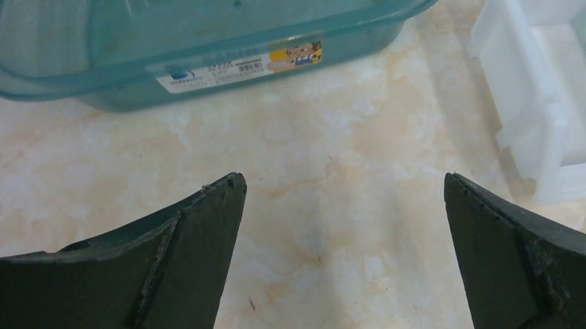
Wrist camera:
Input: From the jaws, how far left or right is the white bin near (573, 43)?
a) right 21.5cm b) left 21.5cm
Output: a) right 21.5cm
Input: Along the approach vector, what's the offset from the TCP to the white bin?
a) 13.3cm b) 9.3cm c) 19.2cm
Output: c) 19.2cm
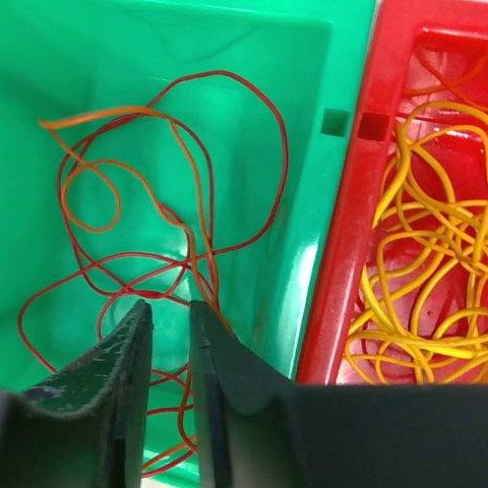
Input: From the jaws, how far left or right is the teal plastic tub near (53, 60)?
a) left 4.5cm b) right 4.5cm
Output: a) left 4.5cm
Input: Along the approach vector, what's the offset from the TCP to the teal plastic tub?
a) 11.8cm b) 7.9cm c) 5.3cm
Output: b) 7.9cm
